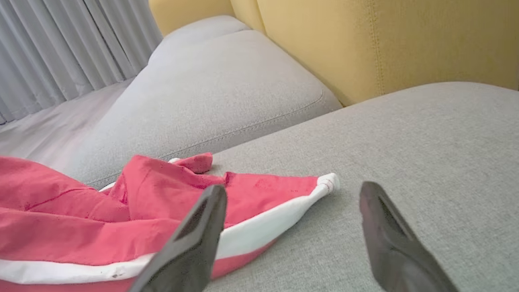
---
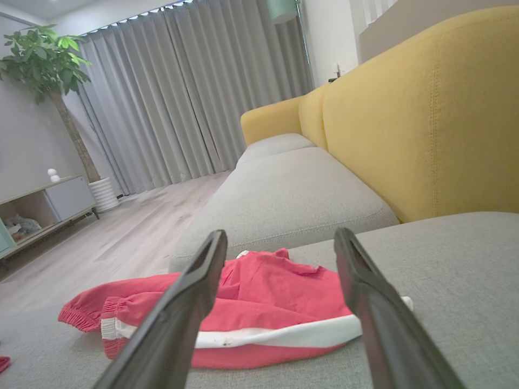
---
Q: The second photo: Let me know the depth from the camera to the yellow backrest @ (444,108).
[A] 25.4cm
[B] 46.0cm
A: [B]
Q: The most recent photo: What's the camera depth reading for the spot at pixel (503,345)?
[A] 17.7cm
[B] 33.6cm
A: [A]
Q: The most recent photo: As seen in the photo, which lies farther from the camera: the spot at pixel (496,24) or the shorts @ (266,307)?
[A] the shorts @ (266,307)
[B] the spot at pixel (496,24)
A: [B]
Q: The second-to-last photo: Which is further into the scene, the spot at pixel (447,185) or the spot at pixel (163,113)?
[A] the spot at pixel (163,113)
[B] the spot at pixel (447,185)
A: [A]
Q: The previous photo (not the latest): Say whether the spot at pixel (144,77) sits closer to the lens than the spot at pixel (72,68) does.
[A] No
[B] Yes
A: [B]
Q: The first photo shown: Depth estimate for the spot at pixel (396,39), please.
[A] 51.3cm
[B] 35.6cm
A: [A]
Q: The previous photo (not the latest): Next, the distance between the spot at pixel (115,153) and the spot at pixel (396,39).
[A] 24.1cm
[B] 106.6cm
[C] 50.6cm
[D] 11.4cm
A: [C]
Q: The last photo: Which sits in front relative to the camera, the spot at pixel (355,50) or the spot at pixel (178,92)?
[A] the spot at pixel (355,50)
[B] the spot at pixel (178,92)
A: [A]
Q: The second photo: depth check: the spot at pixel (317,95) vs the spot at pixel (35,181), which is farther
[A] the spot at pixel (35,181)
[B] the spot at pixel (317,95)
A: [A]
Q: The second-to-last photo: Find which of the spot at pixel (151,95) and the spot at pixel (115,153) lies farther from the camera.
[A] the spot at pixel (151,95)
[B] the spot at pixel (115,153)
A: [A]
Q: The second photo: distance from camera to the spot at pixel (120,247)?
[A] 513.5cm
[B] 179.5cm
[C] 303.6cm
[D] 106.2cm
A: [B]
